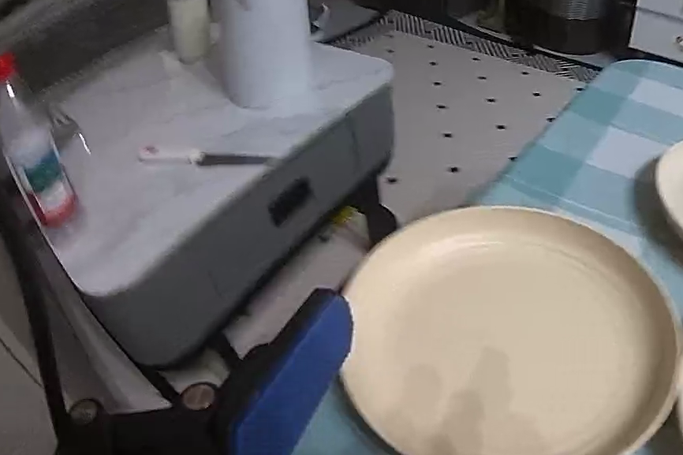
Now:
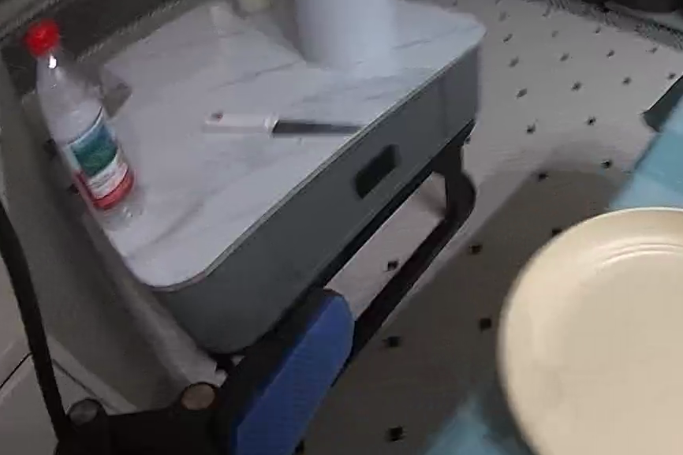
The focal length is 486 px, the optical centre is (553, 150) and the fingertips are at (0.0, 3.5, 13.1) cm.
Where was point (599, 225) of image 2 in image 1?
[443, 223]
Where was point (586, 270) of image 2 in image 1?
[420, 265]
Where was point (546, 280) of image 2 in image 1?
[380, 276]
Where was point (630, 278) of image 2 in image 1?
[463, 272]
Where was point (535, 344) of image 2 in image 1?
[374, 332]
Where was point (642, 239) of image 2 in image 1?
[476, 236]
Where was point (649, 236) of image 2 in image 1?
[483, 233]
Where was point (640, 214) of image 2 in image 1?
[483, 214]
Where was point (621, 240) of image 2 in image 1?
[456, 237]
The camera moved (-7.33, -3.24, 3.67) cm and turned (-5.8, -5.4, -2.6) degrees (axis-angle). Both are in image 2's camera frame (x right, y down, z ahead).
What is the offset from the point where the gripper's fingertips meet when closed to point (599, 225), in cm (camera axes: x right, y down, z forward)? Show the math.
Match in image 1: (443, 223)
Lens distortion: small
With the camera's turn undone = (443, 223) rotated by (5.8, 5.4, 2.6) degrees = (489, 169)
Parallax in x = 489 - 599 = -110 px
Pixels from centre = 489 - 553 = -64 px
Depth = (focal length × move right - pixels from centre × move ahead) / parallax = (486 × (-7.33) - (-64) × 3.67) / (-110) = (-3562.38 - (-234.88)) / (-110) = -3327.5 / (-110) = 30.2 cm
Right of the camera = (x - centre x) × depth / focal length = (599 - 553) × 30.2 / 486 = 2.9 cm
Down from the camera = (y - centre y) × depth / focal length = (225 - 150) × 30.2 / 486 = 4.7 cm
From the fingertips = (right, down, depth) - fingertips = (2.9, 4.7, 30.2) - (0.0, 3.5, 13.1) = (2.9, 1.2, 17.1) cm
Would closing now pinch that exact spot? no
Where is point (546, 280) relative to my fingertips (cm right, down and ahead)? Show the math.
Match in image 1: (380, 276)
Lens distortion: too large to triangulate
Estimated depth ≈ 26.4 cm
Right of the camera = (x - centre x) × depth / focal length = (546 - 553) × 26.4 / 486 = -0.4 cm
Down from the camera = (y - centre y) × depth / focal length = (280 - 150) × 26.4 / 486 = 7.1 cm
From the fingertips = (right, down, depth) - fingertips = (-0.4, 7.1, 26.4) - (0.0, 3.5, 13.1) = (-0.4, 3.6, 13.3) cm
Would closing now pinch that exact spot? no
